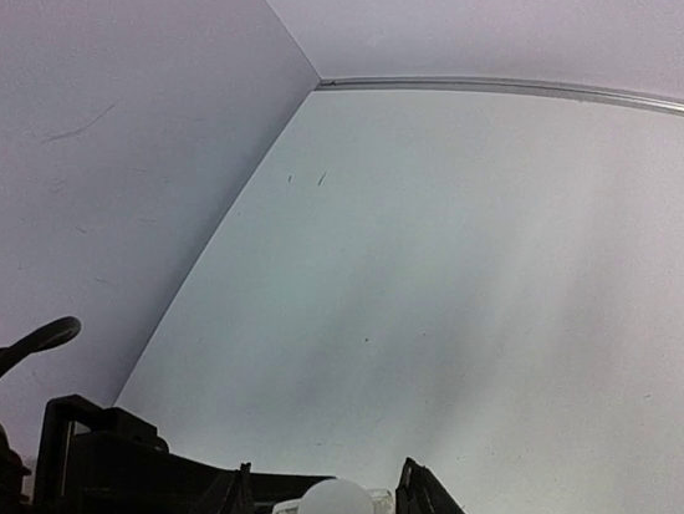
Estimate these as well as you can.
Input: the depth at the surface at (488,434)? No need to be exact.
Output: Its depth is about 33 centimetres.
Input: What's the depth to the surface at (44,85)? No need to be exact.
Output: Approximately 43 centimetres.
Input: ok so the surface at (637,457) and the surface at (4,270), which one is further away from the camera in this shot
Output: The surface at (4,270) is deeper.
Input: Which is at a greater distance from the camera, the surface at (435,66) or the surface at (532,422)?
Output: The surface at (435,66).
